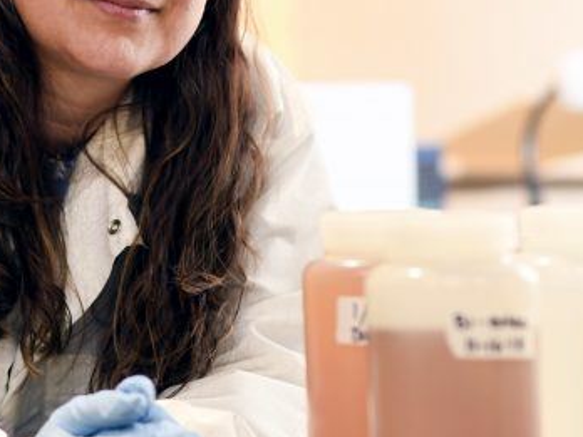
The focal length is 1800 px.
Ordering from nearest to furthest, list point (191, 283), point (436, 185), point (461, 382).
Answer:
point (461, 382)
point (191, 283)
point (436, 185)

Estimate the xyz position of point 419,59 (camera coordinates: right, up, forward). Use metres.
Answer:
(0.26, 0.33, 3.76)

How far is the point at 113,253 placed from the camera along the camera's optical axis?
154cm

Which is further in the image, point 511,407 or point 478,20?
point 478,20

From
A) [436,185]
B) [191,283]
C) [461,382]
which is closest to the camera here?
[461,382]

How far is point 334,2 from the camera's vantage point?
392 centimetres

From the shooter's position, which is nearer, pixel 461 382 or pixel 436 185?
pixel 461 382

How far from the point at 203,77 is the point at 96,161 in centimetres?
14

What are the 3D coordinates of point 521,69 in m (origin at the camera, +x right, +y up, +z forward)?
(0.45, 0.29, 3.60)

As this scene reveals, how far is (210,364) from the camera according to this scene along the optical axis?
1493mm

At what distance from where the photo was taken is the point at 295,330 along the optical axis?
150cm

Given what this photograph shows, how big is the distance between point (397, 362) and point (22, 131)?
708 millimetres

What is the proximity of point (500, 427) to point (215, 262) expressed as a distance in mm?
663

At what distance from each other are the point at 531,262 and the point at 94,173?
27.5 inches

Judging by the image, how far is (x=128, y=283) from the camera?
59.9 inches

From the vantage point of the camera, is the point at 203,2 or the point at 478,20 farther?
the point at 478,20

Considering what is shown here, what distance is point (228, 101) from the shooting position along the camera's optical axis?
1620 millimetres

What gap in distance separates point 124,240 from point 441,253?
688mm

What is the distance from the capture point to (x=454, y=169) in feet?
12.1

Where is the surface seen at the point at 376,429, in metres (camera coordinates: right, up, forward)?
(0.04, -0.11, 0.92)

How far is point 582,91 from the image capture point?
320 cm

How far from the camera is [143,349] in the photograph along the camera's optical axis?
4.92ft

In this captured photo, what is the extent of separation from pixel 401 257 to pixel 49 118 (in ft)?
2.48
